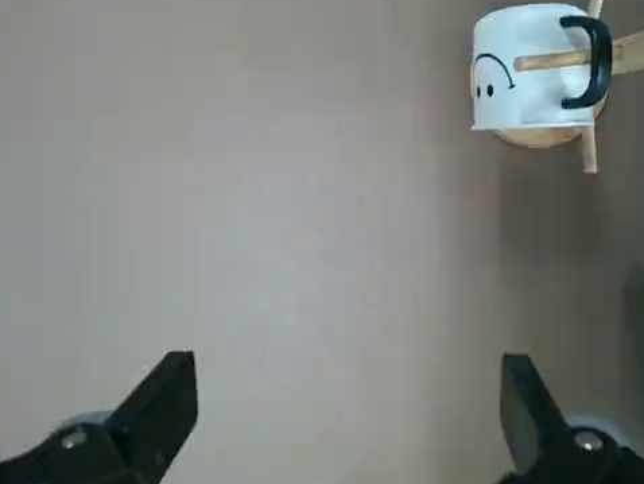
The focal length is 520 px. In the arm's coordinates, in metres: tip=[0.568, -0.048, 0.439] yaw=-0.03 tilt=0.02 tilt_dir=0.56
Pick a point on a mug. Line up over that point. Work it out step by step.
Mug: at (553, 97)
Going straight down, the gripper lands at: (371, 193)
Error right in the picture: about 0.121 m
Error up in the picture: about 0.091 m
Picture right, in the arm's axes = (cos(yaw), sin(yaw)) = (cos(-0.03), sin(-0.03)) = (1.000, -0.030)
Picture up, in the arm's axes = (-sin(yaw), cos(yaw)) = (0.030, 1.000)
Move = error right * picture right + error up * picture up = 0.121 * (1.000, -0.030) + 0.091 * (0.030, 1.000) = (0.124, 0.087) m
Target = tip + move = (0.568, -0.048) + (0.124, 0.087) = (0.692, 0.039) m
Length of the move = sqrt(0.124^2 + 0.087^2) = 0.151 m
Lined up before the move (within 0.02 m)? 0.151 >= 0.02, so no
